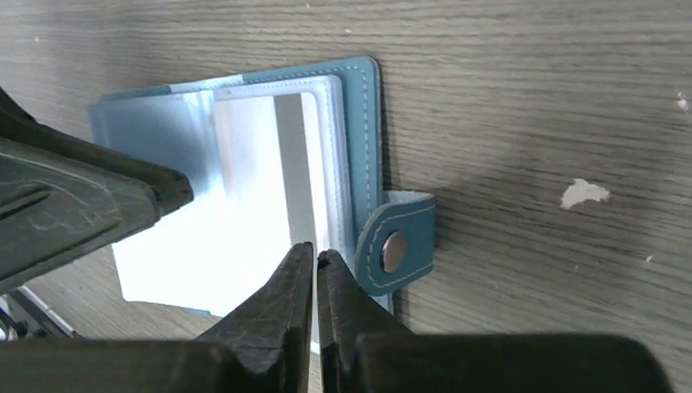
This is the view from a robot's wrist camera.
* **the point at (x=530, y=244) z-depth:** 128mm
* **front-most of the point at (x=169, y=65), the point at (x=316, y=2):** the point at (x=316, y=2)
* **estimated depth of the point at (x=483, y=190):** 133mm
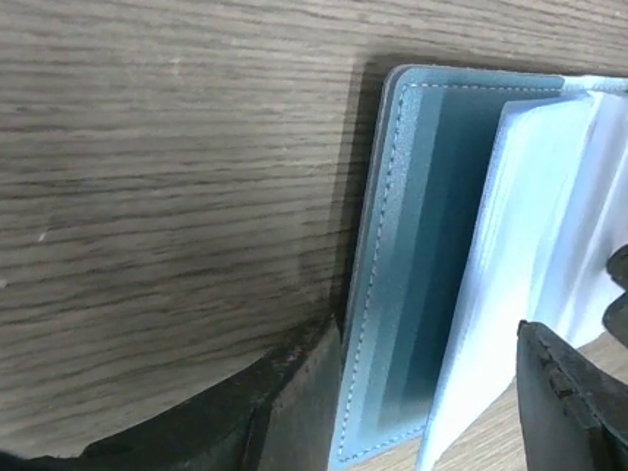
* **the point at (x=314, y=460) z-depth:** 117mm
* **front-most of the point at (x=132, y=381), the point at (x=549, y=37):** the point at (x=132, y=381)
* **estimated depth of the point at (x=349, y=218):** 141mm
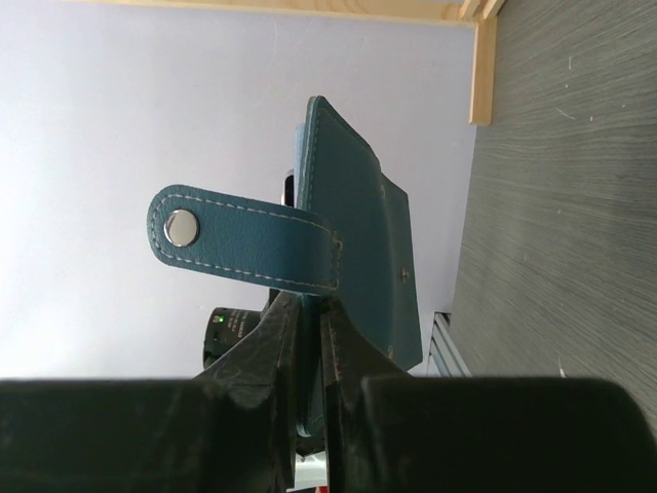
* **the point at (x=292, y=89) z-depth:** 665mm
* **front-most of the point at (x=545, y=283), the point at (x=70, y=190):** the point at (x=545, y=283)
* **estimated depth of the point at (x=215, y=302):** 728mm
